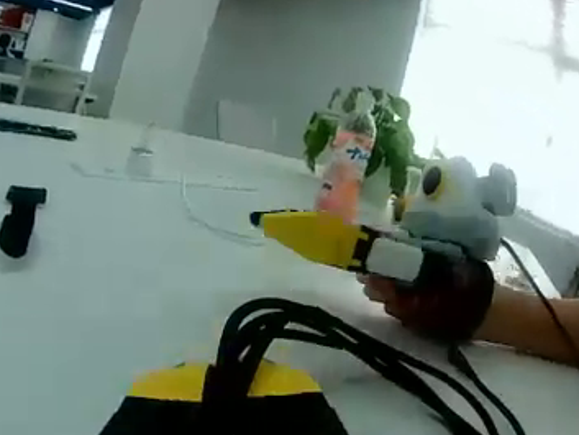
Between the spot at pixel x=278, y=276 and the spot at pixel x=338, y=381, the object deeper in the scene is the spot at pixel x=278, y=276.
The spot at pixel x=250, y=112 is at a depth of 150.6 cm.
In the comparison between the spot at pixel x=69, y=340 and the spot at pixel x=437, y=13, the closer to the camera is the spot at pixel x=69, y=340.
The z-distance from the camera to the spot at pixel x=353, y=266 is 19.4 cm.
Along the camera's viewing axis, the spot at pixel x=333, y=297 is 26.5 cm out.
